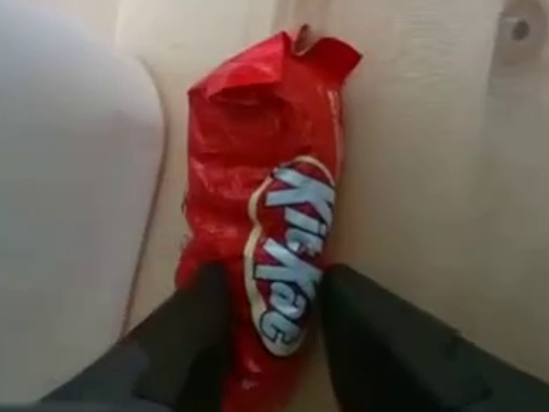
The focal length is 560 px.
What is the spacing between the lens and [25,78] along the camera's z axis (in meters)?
0.084

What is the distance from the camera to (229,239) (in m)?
0.099

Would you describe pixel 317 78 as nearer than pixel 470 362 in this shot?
No

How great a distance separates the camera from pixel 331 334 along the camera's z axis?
3.88 inches

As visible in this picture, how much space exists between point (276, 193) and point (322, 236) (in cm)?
1.1

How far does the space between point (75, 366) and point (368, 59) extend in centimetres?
8.6

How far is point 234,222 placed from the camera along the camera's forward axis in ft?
0.328

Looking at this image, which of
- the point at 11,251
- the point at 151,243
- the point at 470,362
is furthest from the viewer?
the point at 151,243

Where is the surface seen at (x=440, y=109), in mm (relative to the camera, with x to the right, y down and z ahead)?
(29, -17, 101)

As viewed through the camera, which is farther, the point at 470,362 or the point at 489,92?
the point at 489,92

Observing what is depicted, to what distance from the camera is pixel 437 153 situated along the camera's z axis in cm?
10.1

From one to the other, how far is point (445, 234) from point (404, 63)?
32 mm

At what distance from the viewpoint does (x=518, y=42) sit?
0.096 m

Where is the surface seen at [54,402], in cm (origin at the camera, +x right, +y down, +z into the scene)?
(-2.3, 2.0, 5.7)

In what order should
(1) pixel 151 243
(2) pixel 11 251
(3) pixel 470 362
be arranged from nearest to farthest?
(3) pixel 470 362 < (2) pixel 11 251 < (1) pixel 151 243

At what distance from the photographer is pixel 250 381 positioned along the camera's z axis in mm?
98

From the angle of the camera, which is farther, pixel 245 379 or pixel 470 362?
pixel 245 379

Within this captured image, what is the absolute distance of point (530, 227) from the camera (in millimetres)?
95

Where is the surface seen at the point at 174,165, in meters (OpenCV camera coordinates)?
(-0.023, -0.009, 0.124)

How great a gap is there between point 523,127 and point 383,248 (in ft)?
0.102

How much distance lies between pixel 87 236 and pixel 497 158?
76mm

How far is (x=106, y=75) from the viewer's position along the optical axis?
0.358 ft

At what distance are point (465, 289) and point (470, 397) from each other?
0.039m
